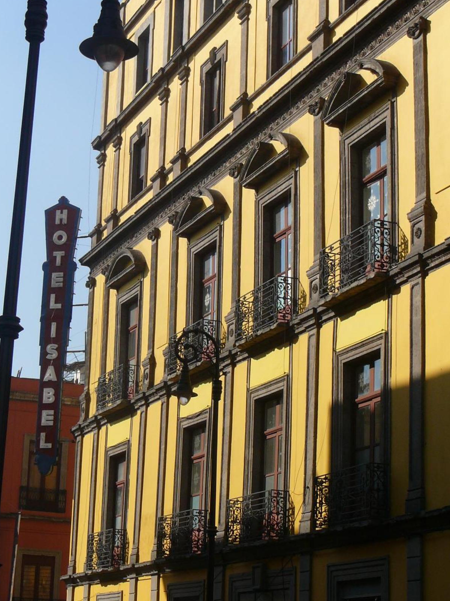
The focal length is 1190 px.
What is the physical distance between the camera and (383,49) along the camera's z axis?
2298 centimetres

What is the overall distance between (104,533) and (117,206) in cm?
995

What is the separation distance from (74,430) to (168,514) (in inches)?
306

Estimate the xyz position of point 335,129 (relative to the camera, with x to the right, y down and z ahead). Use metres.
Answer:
(2.24, -3.47, 24.16)

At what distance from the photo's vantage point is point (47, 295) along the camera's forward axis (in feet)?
116

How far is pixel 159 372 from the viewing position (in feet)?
99.9

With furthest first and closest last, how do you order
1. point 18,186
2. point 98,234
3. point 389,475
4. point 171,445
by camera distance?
1. point 98,234
2. point 171,445
3. point 389,475
4. point 18,186

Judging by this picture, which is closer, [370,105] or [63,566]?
[370,105]

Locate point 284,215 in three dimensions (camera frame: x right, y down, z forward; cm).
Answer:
(131, -186, 2601)

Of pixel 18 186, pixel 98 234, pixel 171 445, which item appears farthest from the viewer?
pixel 98 234

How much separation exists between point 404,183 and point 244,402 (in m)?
6.74

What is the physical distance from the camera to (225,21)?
1201 inches

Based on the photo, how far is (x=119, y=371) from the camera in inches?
1277

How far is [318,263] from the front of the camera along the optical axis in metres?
23.5

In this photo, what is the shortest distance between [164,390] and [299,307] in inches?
264

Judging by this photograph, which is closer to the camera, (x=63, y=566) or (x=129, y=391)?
(x=129, y=391)

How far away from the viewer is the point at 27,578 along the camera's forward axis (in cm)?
4535

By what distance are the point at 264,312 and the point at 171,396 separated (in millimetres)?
5252

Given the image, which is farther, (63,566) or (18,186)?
(63,566)

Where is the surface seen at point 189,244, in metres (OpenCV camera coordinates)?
(-0.90, -1.41, 30.13)

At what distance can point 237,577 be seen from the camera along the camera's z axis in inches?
968

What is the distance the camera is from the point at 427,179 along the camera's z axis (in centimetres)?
2080

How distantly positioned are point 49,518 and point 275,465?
23.6 m
